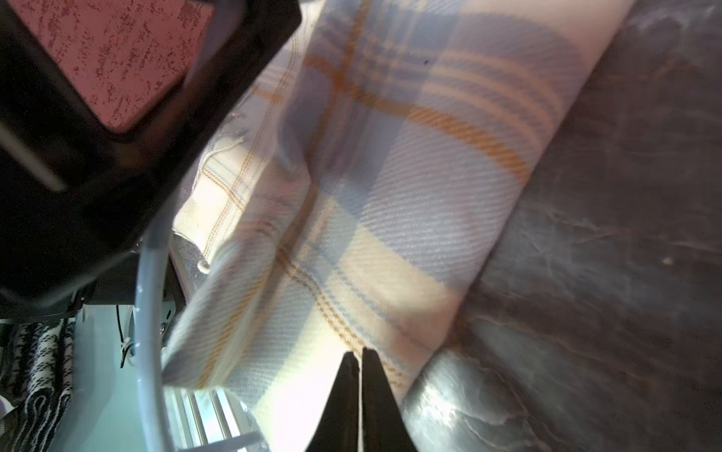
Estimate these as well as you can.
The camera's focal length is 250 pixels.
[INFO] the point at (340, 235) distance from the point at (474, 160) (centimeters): 7
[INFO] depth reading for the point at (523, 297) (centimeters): 11
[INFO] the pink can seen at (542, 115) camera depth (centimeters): not in view
